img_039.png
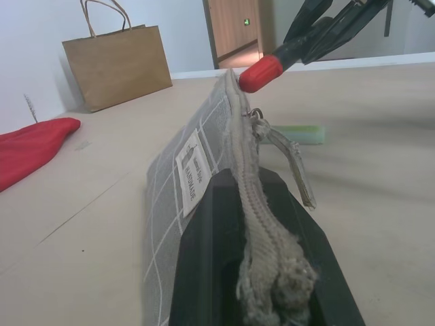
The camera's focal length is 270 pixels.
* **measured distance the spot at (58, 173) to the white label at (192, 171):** 287 millimeters
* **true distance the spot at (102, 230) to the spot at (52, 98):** 542 millimeters
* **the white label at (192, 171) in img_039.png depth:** 143 millimeters
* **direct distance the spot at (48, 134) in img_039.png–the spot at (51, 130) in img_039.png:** 19 millimeters
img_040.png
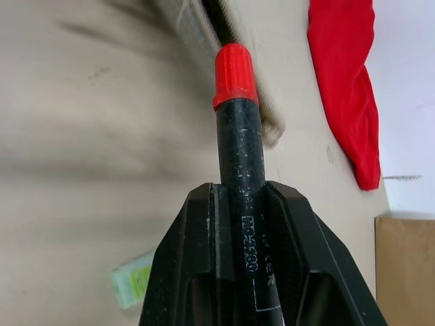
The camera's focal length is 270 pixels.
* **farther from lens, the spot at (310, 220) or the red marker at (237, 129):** The red marker at (237, 129)
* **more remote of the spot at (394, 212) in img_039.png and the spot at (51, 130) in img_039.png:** The spot at (51, 130) in img_039.png
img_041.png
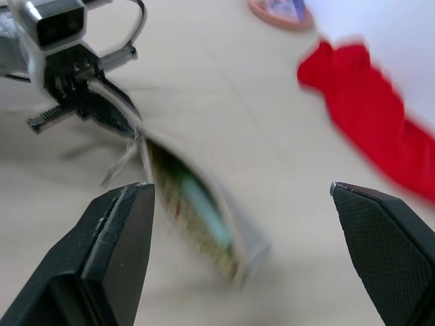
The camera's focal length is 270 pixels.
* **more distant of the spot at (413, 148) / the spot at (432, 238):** The spot at (413, 148)
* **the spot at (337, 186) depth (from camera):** 99 millimeters
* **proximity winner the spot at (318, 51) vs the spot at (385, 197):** The spot at (385, 197)
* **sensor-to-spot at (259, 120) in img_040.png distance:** 102 millimeters
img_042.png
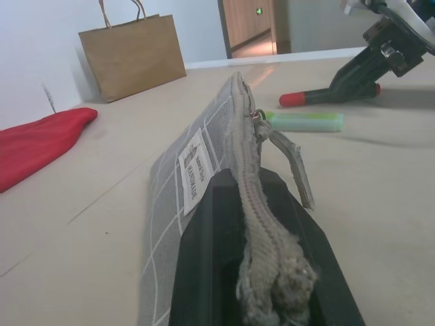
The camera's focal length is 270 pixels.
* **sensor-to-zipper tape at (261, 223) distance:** 62 millimeters
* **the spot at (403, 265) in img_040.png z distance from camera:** 457 millimeters
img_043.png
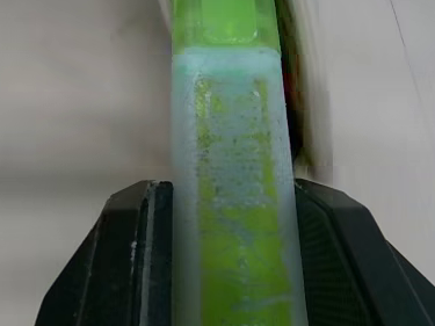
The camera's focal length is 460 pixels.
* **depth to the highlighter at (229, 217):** 85 millimeters
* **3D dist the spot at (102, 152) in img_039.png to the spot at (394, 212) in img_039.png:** 357 millimeters
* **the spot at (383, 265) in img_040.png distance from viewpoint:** 477 millimeters
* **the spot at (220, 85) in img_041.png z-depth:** 454 millimeters
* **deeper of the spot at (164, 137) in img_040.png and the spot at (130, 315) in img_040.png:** The spot at (164, 137) in img_040.png
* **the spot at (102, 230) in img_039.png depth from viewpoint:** 224 millimeters
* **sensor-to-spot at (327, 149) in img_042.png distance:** 252 millimeters
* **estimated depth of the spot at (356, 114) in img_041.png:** 484 millimeters
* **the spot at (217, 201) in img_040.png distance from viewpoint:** 82 millimeters
